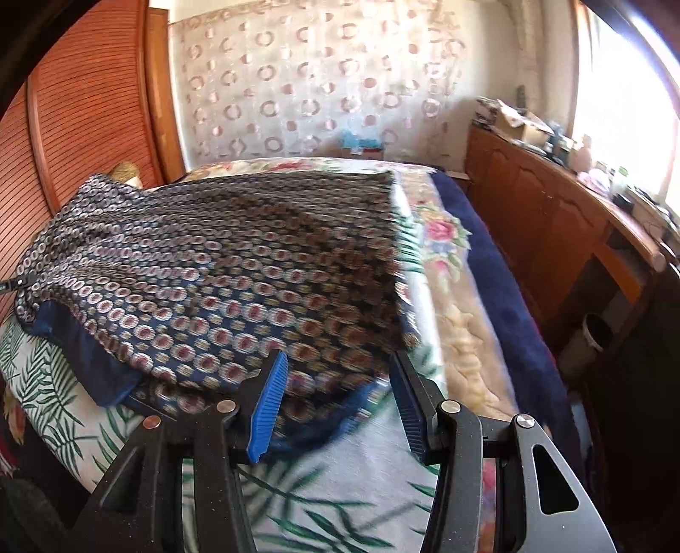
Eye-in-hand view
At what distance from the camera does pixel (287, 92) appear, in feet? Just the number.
5.0
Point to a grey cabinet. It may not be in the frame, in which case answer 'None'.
None
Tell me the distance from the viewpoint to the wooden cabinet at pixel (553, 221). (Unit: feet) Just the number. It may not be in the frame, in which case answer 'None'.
2.8
